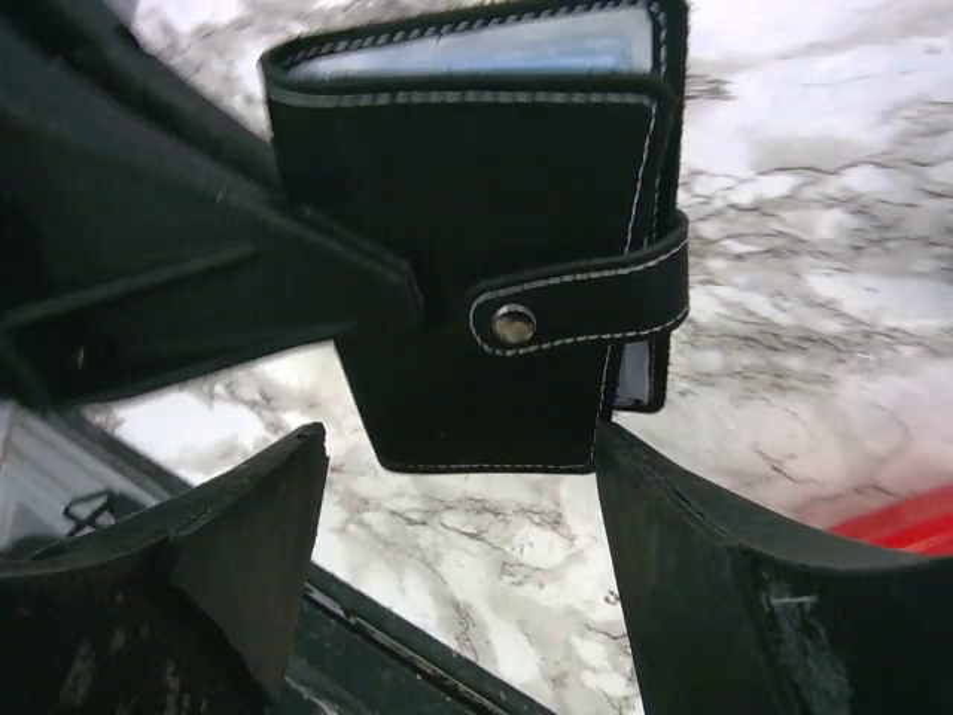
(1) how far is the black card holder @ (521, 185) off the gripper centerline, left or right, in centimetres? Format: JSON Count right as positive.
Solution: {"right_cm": 1.4}
